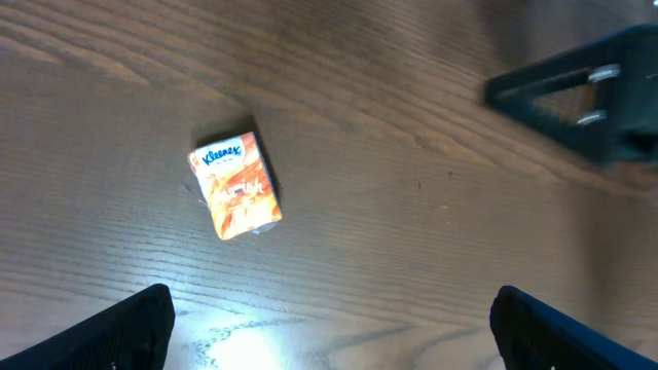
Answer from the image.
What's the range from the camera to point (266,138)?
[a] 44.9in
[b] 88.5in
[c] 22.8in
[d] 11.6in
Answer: d
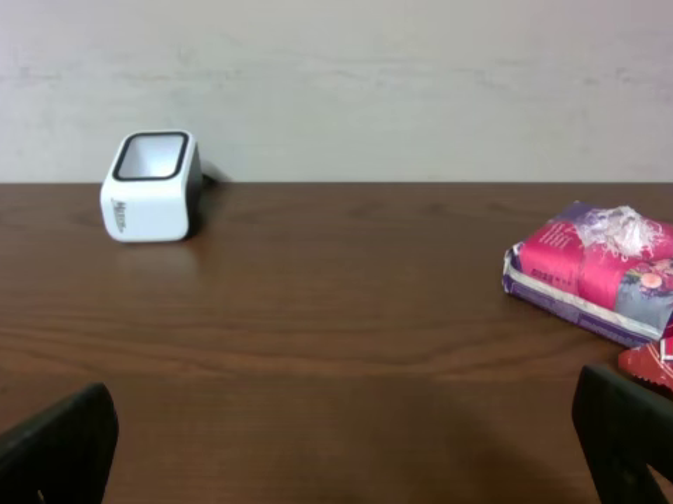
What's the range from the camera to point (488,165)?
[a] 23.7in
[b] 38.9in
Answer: a
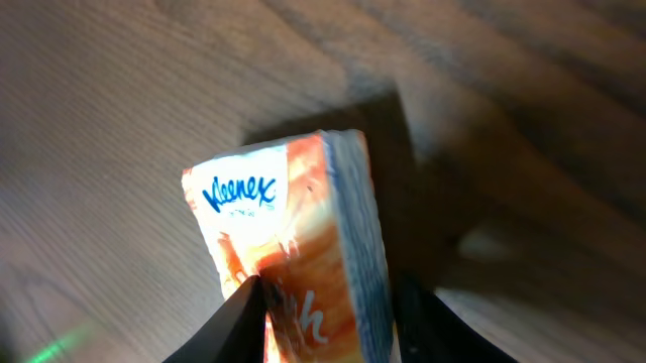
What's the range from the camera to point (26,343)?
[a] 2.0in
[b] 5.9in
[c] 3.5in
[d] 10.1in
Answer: d
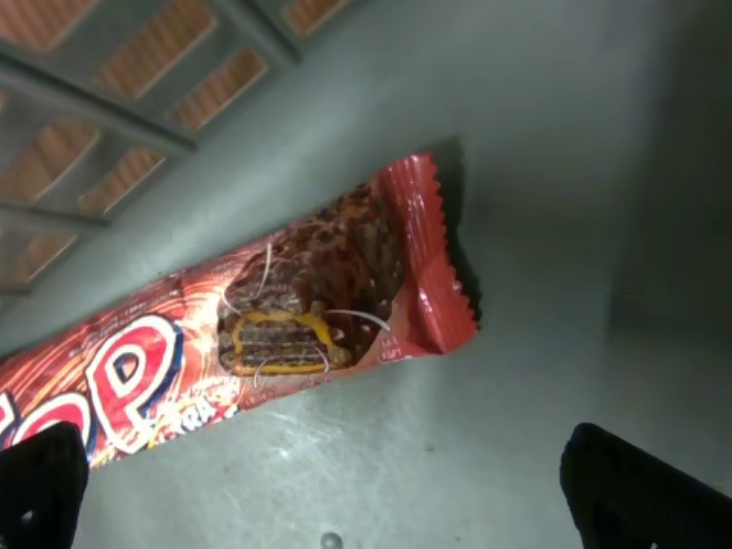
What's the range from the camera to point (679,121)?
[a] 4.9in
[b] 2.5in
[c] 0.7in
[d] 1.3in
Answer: a
